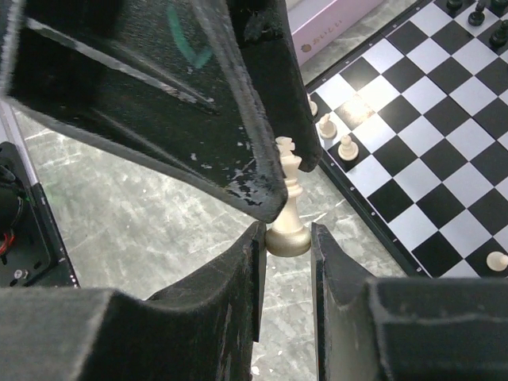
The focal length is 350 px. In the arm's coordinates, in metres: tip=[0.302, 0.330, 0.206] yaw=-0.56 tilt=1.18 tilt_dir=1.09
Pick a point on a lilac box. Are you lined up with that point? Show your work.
Lilac box: pixel (319, 17)
Going straight down, the gripper lands at: (290, 232)
Gap right in the image ≈ -0.007 m (measured in the arm's xy plane; from this camera angle, the point appears right of the landing spot)
Gap up in the image ≈ 0.253 m
Image right, in the arm's axes = (cos(yaw), sin(yaw)) = (cos(-0.56), sin(-0.56)) = (0.847, -0.531)
Image up, in the arm's axes = (-sin(yaw), cos(yaw)) = (0.531, 0.847)
Move = gap right × image right + gap up × image up = -0.007 × (0.847, -0.531) + 0.253 × (0.531, 0.847) = (0.128, 0.218) m
Goal = tip + move = (0.302, 0.330) + (0.128, 0.218) = (0.430, 0.548) m
Distance to move = √(0.128² + 0.218²) = 0.253 m
Lined up (within 0.02 m)? 0.253 ≥ 0.02, so no
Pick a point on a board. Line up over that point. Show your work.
Board: pixel (486, 174)
Going straight down, the gripper lands at: (290, 232)
Gap right in the image ≈ 0.139 m
Gap up in the image ≈ 0.080 m
Image right, in the arm's axes = (cos(yaw), sin(yaw)) = (cos(-0.56), sin(-0.56)) = (0.847, -0.531)
Image up, in the arm's axes = (-sin(yaw), cos(yaw)) = (0.531, 0.847)
Move = gap right × image right + gap up × image up = 0.139 × (0.847, -0.531) + 0.080 × (0.531, 0.847) = (0.160, -0.006) m
Goal = tip + move = (0.302, 0.330) + (0.160, -0.006) = (0.462, 0.324) m
Distance to move = √(0.160² + (-0.006)²) = 0.160 m
Lined up before moving (within 0.02 m)? 0.160 ≥ 0.02, so no
